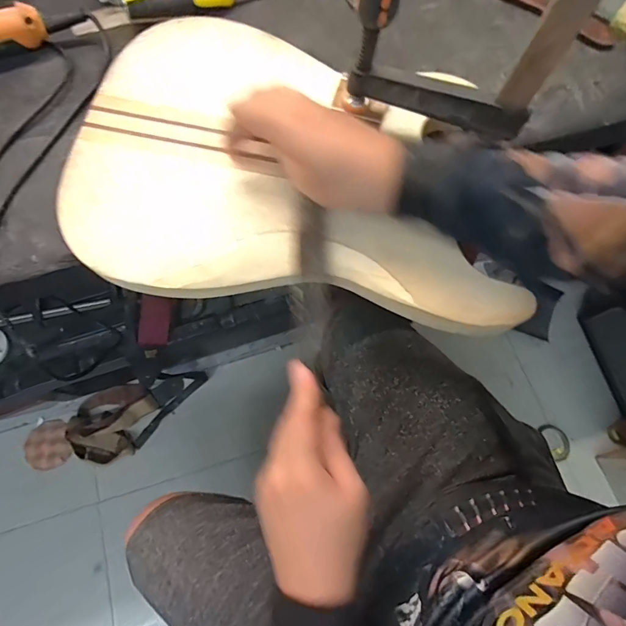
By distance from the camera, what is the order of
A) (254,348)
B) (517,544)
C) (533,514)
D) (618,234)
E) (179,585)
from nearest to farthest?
(618,234) < (517,544) < (533,514) < (179,585) < (254,348)

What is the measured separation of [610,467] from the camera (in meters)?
1.03

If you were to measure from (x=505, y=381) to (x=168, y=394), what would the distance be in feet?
3.15

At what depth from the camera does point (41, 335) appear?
0.77 m

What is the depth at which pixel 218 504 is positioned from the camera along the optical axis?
0.54 m

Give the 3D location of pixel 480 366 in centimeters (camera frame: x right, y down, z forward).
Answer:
(49.0, 15.8, 115.0)

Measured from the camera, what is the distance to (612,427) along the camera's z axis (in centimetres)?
108.9

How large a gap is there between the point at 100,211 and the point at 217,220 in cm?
10.9

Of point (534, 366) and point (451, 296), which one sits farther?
point (534, 366)

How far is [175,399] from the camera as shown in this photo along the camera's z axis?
1093 mm

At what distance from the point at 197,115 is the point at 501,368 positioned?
3.531 ft

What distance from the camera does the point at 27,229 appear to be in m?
0.40

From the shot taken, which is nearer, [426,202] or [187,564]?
[426,202]

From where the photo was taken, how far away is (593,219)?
0.28 metres

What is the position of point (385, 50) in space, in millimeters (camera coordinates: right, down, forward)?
(89, -323, 484)

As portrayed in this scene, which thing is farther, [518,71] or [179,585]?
[179,585]

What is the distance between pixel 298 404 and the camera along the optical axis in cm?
32.7

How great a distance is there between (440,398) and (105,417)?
911 millimetres

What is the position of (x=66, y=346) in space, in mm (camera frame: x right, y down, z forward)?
(-478, 66, 764)

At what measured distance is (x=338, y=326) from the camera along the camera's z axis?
23.23 inches

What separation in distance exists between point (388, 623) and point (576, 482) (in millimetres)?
968

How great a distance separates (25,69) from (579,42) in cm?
66.9

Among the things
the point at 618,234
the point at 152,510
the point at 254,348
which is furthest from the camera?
the point at 254,348
